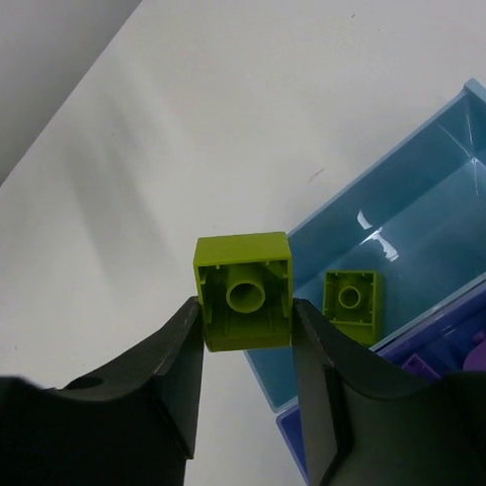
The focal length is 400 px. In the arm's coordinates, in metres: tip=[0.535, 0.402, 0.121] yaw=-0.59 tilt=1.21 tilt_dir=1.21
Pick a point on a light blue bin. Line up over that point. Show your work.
Light blue bin: pixel (473, 191)
Going straight down, the gripper lands at: (248, 305)
Gap right in the picture ≈ 0.082 m
Gap up in the picture ≈ 0.075 m
Picture right, in the arm's axes = (cos(yaw), sin(yaw)) = (cos(-0.59), sin(-0.59)) = (0.831, -0.556)
Picture up, in the arm's axes = (-sin(yaw), cos(yaw)) = (0.556, 0.831)
Move = gap right × picture right + gap up × picture up = 0.082 × (0.831, -0.556) + 0.075 × (0.556, 0.831) = (0.110, 0.017) m
New position = tip + move = (0.535, 0.402) + (0.110, 0.017) = (0.645, 0.419) m
Distance to move = √(0.110² + 0.017²) = 0.111 m
Lined up to begin with (within 0.02 m)? 0.111 ≥ 0.02, so no
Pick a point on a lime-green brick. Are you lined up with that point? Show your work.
Lime-green brick: pixel (243, 270)
Going straight down, the gripper lands at: (248, 305)
Gap right in the picture ≈ 0.009 m
Gap up in the picture ≈ 0.008 m
Picture right, in the arm's axes = (cos(yaw), sin(yaw)) = (cos(-0.59), sin(-0.59)) = (0.831, -0.556)
Picture up, in the arm's axes = (-sin(yaw), cos(yaw)) = (0.556, 0.831)
Move = gap right × picture right + gap up × picture up = 0.009 × (0.831, -0.556) + 0.008 × (0.556, 0.831) = (0.012, 0.002) m
New position = tip + move = (0.535, 0.402) + (0.012, 0.002) = (0.547, 0.404) m
Distance to move = √(0.012² + 0.002²) = 0.012 m
Lined up (within 0.02 m)? 0.012 < 0.02, so yes
